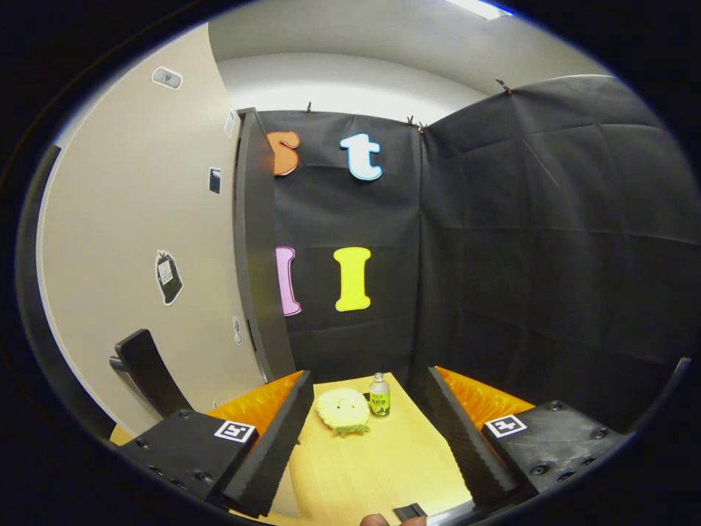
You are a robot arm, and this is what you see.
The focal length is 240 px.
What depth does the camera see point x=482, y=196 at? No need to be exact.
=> 31 in
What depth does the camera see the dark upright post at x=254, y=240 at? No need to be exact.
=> 18 in
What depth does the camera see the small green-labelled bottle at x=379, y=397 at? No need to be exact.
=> 24 in
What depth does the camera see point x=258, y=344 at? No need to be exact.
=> 16 in
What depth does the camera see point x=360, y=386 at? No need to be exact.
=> 34 in
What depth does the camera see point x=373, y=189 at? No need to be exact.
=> 41 in
